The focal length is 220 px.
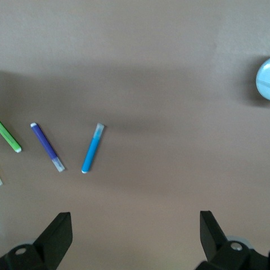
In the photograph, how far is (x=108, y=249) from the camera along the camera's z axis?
2.008ft

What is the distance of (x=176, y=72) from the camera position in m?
0.416

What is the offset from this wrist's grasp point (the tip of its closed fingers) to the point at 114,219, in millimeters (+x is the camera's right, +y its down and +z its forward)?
(-54, 161, 408)

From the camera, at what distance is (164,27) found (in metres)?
0.397

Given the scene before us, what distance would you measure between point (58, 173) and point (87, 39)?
33.2 cm

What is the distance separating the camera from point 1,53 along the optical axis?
1.646ft

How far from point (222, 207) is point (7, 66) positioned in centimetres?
58.2

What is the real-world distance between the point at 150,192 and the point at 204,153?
16.1 centimetres

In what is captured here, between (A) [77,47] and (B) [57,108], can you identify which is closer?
(A) [77,47]

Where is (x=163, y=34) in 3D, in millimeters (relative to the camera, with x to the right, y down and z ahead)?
(54, -187, 401)

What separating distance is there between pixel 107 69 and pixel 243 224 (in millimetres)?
458

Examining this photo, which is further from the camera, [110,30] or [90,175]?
[90,175]

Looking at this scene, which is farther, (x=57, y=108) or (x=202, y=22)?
(x=57, y=108)

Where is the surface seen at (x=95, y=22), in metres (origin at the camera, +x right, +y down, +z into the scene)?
(-0.076, -0.218, 0.427)

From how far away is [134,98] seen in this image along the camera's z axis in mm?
455

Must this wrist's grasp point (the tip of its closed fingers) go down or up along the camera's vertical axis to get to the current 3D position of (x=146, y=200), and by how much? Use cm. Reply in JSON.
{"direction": "down", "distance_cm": 9.9}

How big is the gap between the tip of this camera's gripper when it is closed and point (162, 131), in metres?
0.310

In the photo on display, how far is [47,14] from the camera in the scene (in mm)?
447

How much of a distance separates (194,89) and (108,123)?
199mm

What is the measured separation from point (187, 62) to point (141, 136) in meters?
0.180

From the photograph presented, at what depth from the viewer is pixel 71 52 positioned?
45.9 cm

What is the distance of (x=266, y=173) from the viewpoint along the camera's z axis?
0.429m

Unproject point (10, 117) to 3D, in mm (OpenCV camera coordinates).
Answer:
(-302, -43, 552)

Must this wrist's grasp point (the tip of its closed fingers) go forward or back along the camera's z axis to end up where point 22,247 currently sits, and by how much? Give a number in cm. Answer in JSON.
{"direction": "back", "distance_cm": 5.6}

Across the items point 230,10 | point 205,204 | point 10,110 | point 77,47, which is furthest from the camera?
point 10,110

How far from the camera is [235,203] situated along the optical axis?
1.538 ft

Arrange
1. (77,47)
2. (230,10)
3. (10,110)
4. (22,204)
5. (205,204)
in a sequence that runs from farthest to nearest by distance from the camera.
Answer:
(22,204) > (10,110) > (205,204) > (77,47) > (230,10)
